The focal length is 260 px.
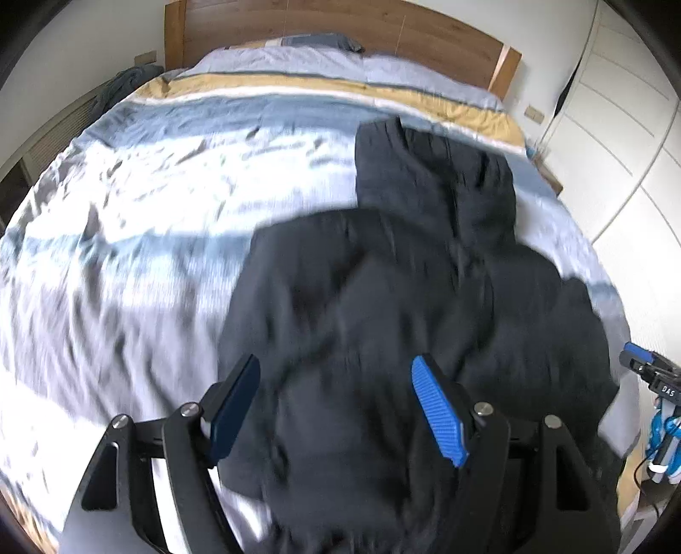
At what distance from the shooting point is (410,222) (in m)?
0.33

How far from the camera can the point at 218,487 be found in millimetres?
155

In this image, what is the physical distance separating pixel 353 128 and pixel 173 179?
0.42 m

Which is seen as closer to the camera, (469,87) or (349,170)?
(349,170)

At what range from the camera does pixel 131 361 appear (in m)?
0.20

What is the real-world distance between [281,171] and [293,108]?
33.4cm

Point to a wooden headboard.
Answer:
(340, 21)

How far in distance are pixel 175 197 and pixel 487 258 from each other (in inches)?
18.66

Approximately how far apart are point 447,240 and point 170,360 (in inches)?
14.16

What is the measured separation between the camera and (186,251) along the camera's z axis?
288mm

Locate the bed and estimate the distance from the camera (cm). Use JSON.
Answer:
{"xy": [127, 255], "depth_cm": 26.8}

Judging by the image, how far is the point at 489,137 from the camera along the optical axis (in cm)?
82.1

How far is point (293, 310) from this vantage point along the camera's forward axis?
0.625 feet

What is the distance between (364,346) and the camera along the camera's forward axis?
0.584 feet

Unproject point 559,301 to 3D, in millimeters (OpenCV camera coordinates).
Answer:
(335, 22, 289)

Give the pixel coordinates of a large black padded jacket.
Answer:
(383, 298)

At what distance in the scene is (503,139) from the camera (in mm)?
821

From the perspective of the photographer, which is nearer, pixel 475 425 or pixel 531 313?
pixel 475 425

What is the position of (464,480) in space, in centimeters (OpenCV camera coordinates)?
(3.0, 4.5, 4.3)
